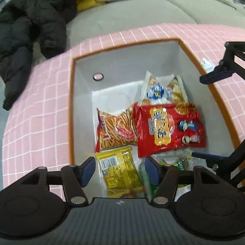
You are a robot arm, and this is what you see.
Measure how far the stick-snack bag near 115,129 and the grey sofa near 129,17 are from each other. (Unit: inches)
21.5 in.

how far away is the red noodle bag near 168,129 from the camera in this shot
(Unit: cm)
22.1 cm.

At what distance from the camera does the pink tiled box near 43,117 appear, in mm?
318 mm.

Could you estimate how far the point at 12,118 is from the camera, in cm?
35.0 cm.

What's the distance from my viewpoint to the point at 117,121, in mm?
240 mm.

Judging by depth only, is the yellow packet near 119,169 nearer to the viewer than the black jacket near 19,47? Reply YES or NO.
YES.

